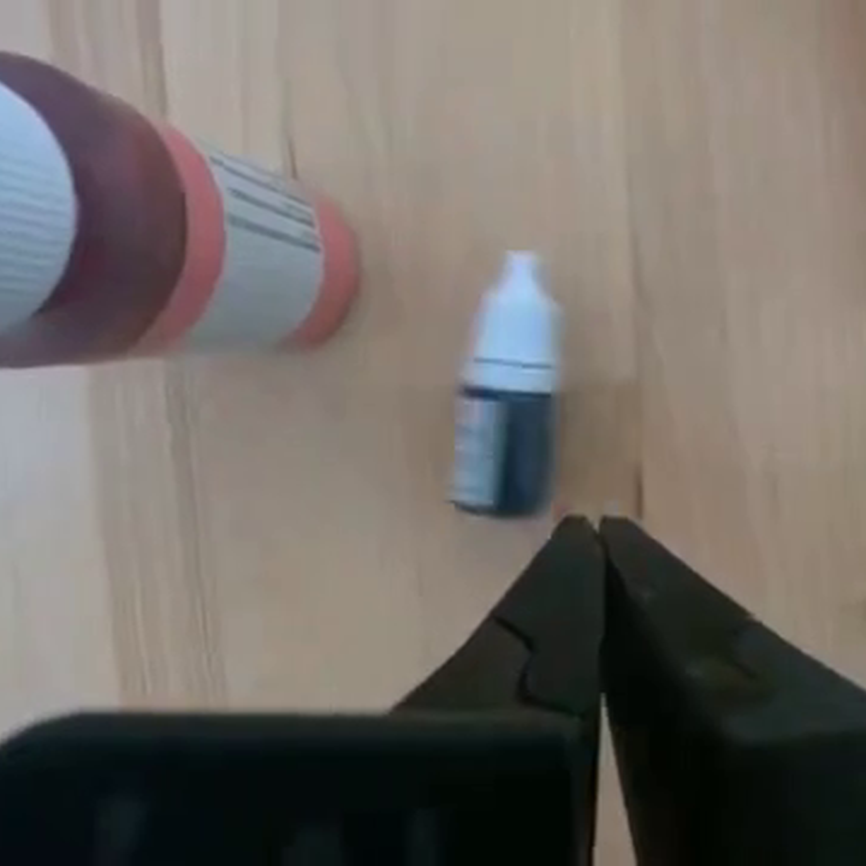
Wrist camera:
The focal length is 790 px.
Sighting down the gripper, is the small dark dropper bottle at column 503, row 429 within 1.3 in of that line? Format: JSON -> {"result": true}
